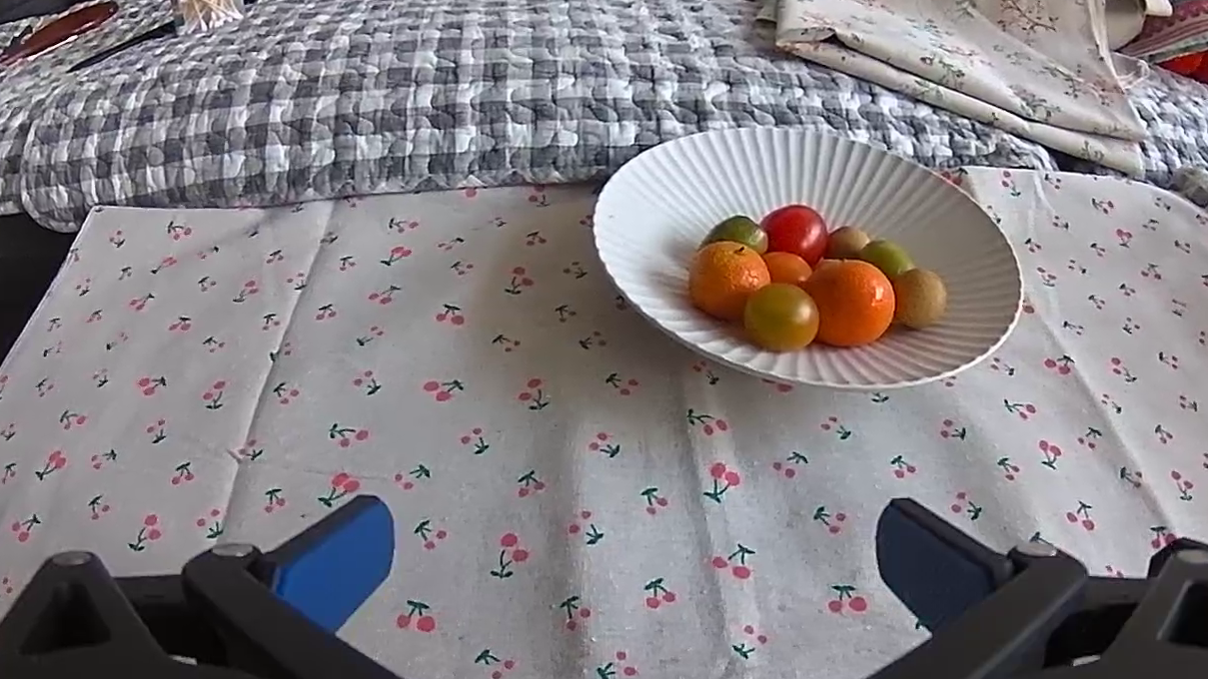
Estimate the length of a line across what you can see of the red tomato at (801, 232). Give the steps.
True size ≈ 3.4 cm
Edge pixels: (763, 220), (827, 241)
Size in pixels = √((827 − 763)² + (241 − 220)²) = 67 px
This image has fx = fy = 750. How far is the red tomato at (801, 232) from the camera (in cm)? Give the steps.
Distance = focal length × true size ÷ size in pixels = 750 × 3.4 ÷ 67 = 38.1 cm
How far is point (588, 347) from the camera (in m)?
0.343
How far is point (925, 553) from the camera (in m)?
0.113
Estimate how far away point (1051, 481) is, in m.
0.286
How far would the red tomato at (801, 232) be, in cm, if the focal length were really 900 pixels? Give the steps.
Distance = focal length × true size ÷ size in pixels = 900 × 3.4 ÷ 67 = 45.7 cm
